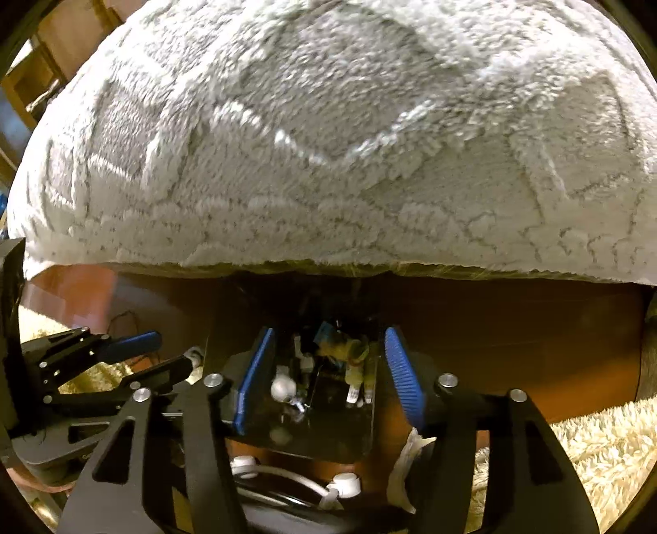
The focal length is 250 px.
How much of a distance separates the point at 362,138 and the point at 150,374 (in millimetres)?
165

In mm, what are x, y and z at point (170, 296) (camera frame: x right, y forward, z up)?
(-412, 568, -68)

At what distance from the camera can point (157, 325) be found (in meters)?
0.548

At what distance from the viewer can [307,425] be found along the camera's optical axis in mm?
357

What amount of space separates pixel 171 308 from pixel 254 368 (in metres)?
0.600

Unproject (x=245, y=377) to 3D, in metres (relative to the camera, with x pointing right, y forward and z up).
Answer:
(-0.030, 0.082, -0.039)

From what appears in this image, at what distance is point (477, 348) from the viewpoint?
0.357 metres

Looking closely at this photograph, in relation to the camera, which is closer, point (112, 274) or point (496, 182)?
point (496, 182)

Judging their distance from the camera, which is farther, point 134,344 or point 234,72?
point 134,344

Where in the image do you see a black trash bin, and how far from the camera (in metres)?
(328, 435), 0.348 metres

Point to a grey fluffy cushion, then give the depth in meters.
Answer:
[328,143], 0.067 meters

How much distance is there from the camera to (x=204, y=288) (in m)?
0.551

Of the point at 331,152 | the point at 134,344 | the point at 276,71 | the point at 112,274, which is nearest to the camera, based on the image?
the point at 276,71

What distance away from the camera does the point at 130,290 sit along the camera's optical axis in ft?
2.000

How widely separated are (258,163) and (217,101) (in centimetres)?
2.6

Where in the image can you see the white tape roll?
(283, 386)

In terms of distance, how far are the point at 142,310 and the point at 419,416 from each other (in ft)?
2.489

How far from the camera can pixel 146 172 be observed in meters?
0.081

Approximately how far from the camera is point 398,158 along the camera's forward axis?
6.6 centimetres

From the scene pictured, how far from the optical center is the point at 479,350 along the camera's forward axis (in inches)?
14.01
